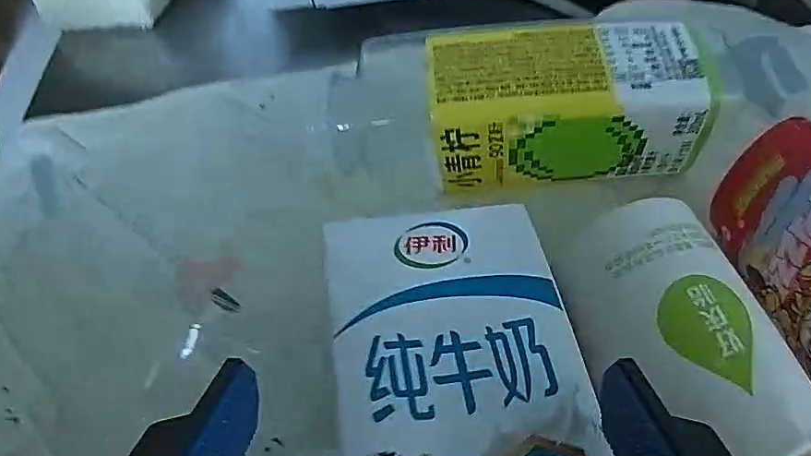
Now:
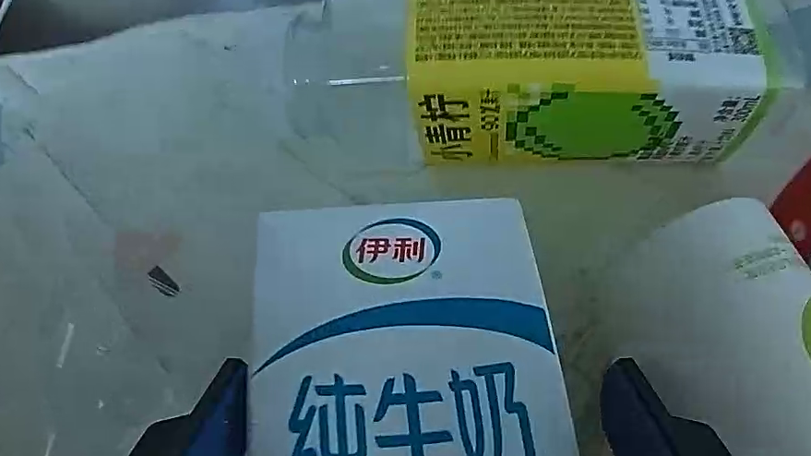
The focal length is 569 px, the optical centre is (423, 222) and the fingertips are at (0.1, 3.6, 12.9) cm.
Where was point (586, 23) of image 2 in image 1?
[565, 66]
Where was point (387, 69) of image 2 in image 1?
[413, 111]
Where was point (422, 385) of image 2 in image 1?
[465, 338]
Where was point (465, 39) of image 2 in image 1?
[473, 84]
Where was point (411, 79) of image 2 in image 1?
[433, 117]
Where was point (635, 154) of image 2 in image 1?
[613, 171]
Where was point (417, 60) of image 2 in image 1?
[437, 102]
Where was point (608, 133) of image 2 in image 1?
[589, 153]
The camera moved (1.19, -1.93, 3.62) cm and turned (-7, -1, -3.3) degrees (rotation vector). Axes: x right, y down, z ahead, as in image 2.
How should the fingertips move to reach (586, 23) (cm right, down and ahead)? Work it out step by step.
Same point in image 1: (565, 66)
Lens distortion: too large to triangulate
Estimated depth ≈ 13.5 cm
Right of the camera ≈ 4.2 cm
Down from the camera ≈ -5.1 cm
Offset = (right, down, depth) - fingertips = (4.2, -5.1, 13.5) - (0.1, 3.6, 12.9) = (4.1, -8.7, 0.6) cm
Between the fingers? no
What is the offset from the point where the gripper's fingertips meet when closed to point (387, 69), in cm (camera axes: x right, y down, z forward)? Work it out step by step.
Same point in image 1: (413, 111)
Lens distortion: small
Without the rotation = (413, 111) rotated by (7, 1, 3.3) degrees = (431, 37)
Shift in x = 431 - 387 = 44 px
Pixels from centre = 431 - 423 = 8 px
Depth = (focal length × move right - pixels from centre × move ahead) / shift = (569 × 1.19 - 8 × 3.62) / 44 = (677.11 - 28.96) / 44 = 648.15 / 44 = 14.7 cm
Right of the camera = (x - centre x) × depth / focal length = (387 - 423) × 14.7 / 569 = -0.9 cm
Down from the camera = (y - centre y) × depth / focal length = (69 - 222) × 14.7 / 569 = -4.0 cm
Offset = (right, down, depth) - fingertips = (-0.9, -4.0, 14.7) - (0.1, 3.6, 12.9) = (-1.0, -7.6, 1.8) cm
Between the fingers? no
